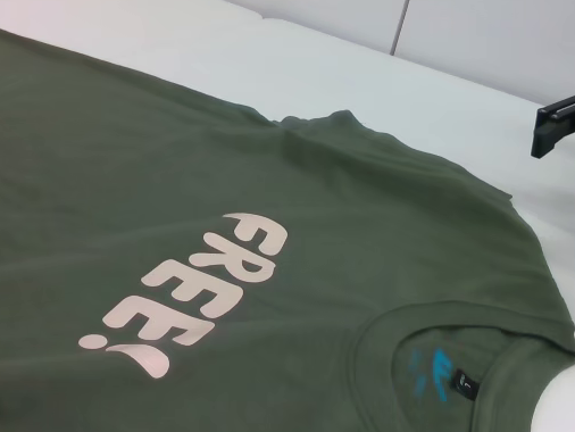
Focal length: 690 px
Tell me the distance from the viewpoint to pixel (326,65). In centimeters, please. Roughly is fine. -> 84 cm.
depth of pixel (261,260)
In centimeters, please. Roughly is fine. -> 43 cm.
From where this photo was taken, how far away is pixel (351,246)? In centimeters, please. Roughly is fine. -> 47 cm.
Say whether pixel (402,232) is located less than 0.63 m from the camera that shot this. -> Yes.
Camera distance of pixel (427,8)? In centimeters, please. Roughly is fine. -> 92 cm.
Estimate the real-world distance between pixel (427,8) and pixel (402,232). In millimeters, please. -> 515 mm.
